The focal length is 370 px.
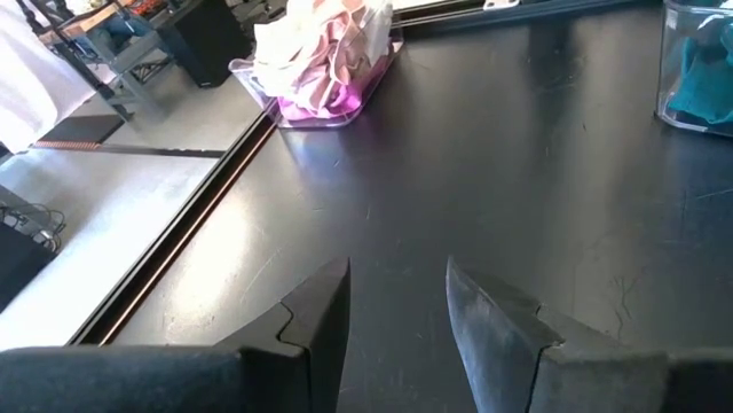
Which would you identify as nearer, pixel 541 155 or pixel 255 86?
pixel 541 155

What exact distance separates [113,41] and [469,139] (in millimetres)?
3696

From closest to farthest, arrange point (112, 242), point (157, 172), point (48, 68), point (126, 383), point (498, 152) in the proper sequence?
point (126, 383) → point (498, 152) → point (112, 242) → point (157, 172) → point (48, 68)

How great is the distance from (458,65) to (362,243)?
29.7 centimetres

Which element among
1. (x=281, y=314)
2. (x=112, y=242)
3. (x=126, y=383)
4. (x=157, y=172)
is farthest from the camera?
(x=157, y=172)

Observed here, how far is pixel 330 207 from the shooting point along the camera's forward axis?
16.05 inches

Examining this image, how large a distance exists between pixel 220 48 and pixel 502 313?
3.921m

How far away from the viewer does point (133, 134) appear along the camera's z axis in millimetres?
3285

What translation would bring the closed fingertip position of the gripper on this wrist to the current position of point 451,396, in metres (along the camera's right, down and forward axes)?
(0.044, 0.103, 0.133)

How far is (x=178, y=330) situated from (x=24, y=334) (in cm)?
233.3

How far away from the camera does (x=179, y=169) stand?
2533mm

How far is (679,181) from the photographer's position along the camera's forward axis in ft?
0.924

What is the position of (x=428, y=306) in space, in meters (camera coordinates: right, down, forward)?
(0.047, 0.076, 0.290)

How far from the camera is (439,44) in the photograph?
0.559 m

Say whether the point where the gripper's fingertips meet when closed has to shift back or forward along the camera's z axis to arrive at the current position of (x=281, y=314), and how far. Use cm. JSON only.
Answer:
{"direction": "back", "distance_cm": 4.0}

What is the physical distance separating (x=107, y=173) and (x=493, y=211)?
11.241 feet

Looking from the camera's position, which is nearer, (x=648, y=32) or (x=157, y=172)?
(x=648, y=32)

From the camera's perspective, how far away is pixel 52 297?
207.2cm

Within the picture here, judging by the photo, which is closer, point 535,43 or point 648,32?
point 648,32

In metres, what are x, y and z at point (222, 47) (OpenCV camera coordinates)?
(-1.362, -1.505, 3.427)

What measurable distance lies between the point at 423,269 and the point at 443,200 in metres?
0.077

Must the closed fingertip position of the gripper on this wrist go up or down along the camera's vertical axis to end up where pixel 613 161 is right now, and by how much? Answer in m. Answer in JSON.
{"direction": "up", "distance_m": 0.061}

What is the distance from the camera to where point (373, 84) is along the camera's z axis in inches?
20.98

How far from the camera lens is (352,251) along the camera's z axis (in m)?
0.354

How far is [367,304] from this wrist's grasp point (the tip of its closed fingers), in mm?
210

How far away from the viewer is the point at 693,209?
0.867 feet

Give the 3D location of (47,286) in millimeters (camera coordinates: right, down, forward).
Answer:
(-1896, 450, 2163)
